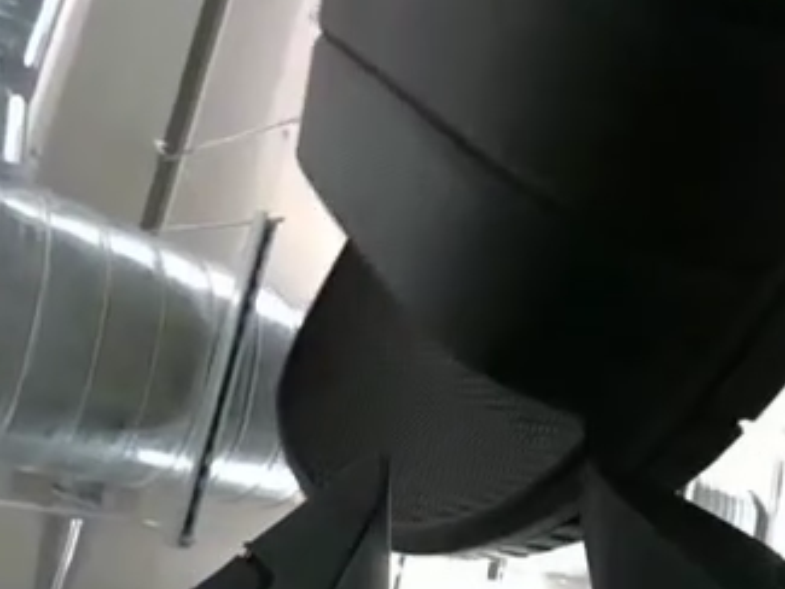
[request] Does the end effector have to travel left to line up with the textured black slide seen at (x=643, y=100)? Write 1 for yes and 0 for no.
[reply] 0
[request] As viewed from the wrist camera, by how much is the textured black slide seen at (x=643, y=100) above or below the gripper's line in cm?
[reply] 5.2 cm up
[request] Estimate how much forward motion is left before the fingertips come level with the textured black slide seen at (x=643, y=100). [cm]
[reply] about 0.7 cm
